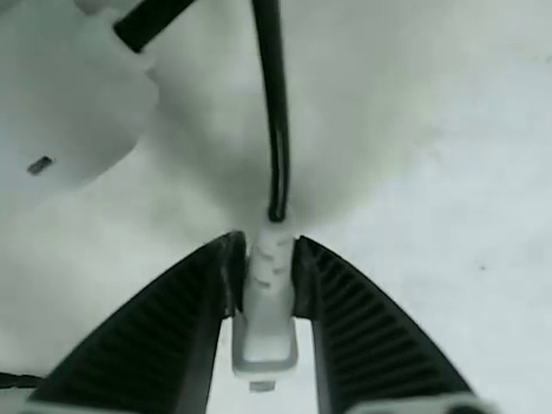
Question: ok so the small white plug near (263,311) and pixel (122,398), which one is further away from the camera in this shot
Answer: the small white plug near (263,311)

Question: Find the distance between pixel (380,276) and the camera. (in meters)
Answer: around 0.132 metres

Question: Please report the distance between the lens and pixel (192,104). (in meters)
Answer: around 0.106 metres

